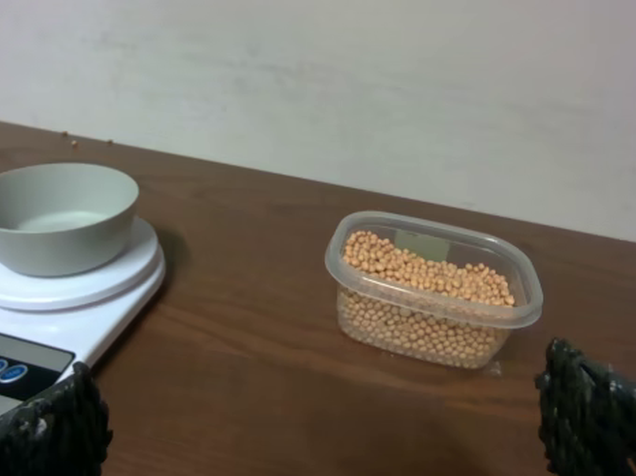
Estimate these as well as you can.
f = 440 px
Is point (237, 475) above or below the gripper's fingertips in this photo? Below
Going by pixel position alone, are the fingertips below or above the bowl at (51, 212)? Below
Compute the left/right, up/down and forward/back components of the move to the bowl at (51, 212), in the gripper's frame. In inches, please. 8.9 inches to the left / 2.5 inches down / 11.2 inches forward
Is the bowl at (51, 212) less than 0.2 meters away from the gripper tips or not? No
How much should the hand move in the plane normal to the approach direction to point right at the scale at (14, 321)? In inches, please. 8.1 inches to the left / 4.1 inches down
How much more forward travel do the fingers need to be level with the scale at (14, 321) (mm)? 180 millimeters
